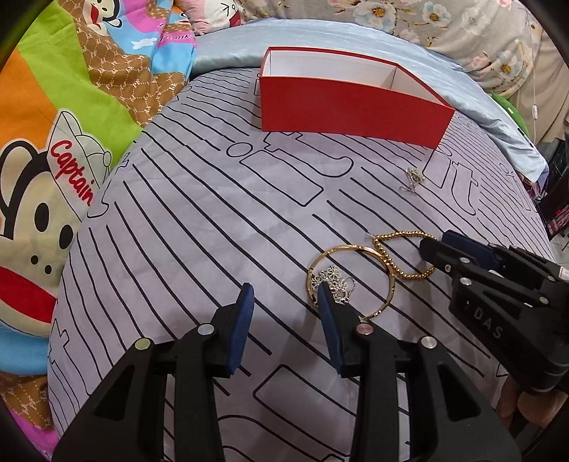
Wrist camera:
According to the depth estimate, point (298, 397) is 10 cm from the camera.
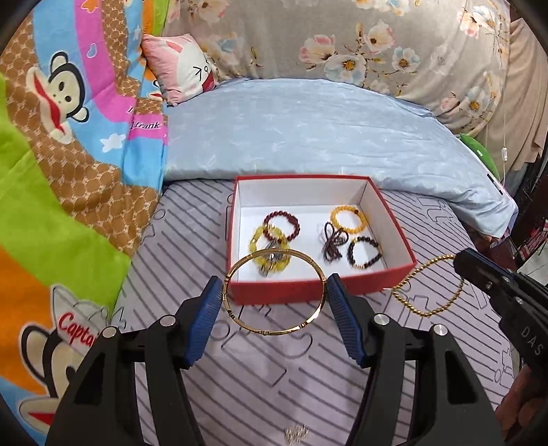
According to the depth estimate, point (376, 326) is 7 cm from the camera.
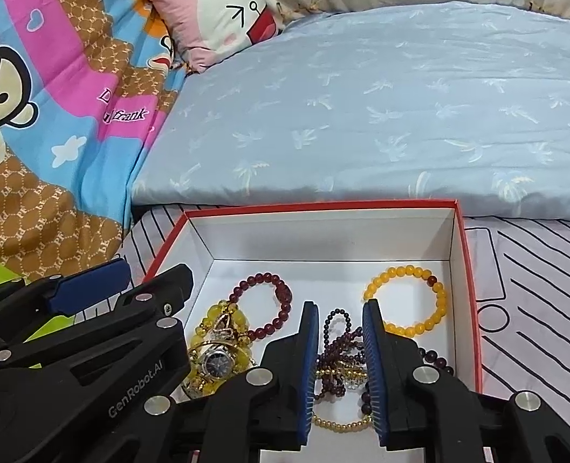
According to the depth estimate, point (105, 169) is 44 cm from the camera.
